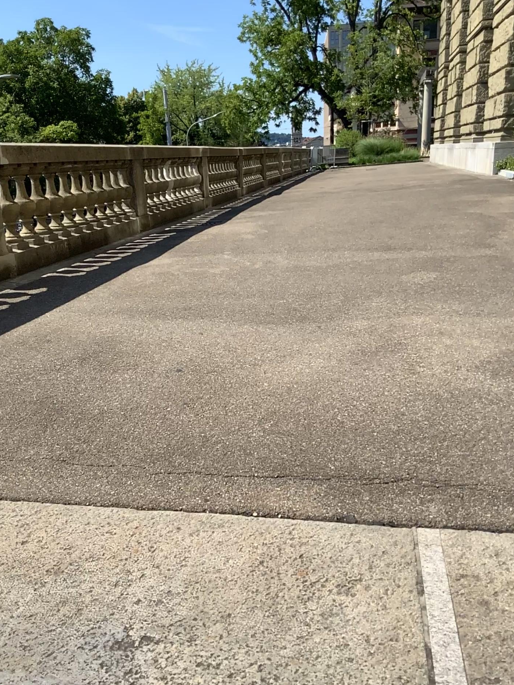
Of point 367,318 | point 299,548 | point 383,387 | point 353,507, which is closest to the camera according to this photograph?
point 299,548

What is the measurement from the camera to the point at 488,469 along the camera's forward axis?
169cm

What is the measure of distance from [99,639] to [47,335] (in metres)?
2.36

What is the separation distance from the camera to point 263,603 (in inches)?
49.0

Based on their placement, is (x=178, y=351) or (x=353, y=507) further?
(x=178, y=351)

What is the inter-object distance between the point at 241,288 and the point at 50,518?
2733 mm

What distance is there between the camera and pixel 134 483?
1.73m

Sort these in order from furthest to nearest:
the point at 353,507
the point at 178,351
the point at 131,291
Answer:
the point at 131,291 → the point at 178,351 → the point at 353,507

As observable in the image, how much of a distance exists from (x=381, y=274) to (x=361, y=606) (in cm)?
329

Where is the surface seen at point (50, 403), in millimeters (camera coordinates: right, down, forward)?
(-831, 246, 2337)

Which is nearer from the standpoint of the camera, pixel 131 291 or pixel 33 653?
pixel 33 653

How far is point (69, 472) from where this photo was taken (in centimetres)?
180

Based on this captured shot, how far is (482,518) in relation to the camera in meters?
1.47

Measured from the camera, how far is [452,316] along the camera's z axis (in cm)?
319

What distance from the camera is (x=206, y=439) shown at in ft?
6.52

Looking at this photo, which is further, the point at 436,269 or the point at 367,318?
the point at 436,269

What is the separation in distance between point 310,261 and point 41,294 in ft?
7.11

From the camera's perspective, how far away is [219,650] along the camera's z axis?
1.14 meters

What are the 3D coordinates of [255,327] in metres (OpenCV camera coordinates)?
(-0.01, -0.08, 3.21)

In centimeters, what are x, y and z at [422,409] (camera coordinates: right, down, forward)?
(60, 24, 212)

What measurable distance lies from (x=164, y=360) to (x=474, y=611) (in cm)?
188

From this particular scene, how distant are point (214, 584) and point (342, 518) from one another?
39 centimetres

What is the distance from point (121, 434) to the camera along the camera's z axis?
205cm
